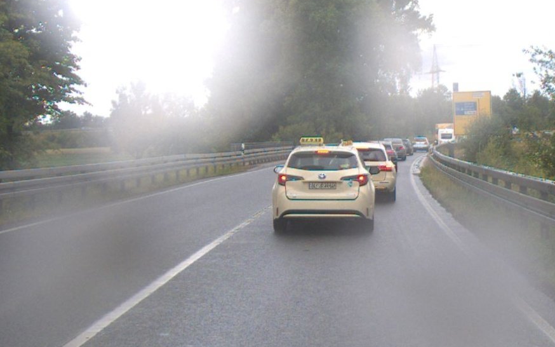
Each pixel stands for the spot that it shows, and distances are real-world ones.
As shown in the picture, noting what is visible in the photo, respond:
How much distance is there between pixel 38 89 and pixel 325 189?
14868mm

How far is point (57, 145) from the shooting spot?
3257cm

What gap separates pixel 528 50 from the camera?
81.9 feet

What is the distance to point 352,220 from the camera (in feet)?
56.3

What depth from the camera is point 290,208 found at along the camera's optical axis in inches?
668

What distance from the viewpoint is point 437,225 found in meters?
18.9

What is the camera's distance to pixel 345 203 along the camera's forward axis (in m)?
16.9

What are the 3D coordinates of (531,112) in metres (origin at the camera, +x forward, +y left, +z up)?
(25.29, -6.37, 1.44)

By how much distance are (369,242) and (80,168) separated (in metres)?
12.5

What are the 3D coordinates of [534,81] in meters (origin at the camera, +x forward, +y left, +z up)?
(24.91, -6.35, 2.17)

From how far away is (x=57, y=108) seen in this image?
101ft

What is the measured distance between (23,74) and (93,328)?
21655mm

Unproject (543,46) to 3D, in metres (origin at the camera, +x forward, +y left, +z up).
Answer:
(24.71, -6.55, 2.98)

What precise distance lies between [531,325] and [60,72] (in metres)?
23.1

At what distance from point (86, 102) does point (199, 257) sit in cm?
1744

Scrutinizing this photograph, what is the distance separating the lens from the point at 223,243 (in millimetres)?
15874

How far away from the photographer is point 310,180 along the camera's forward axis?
16979 millimetres

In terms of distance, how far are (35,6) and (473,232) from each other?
591 inches
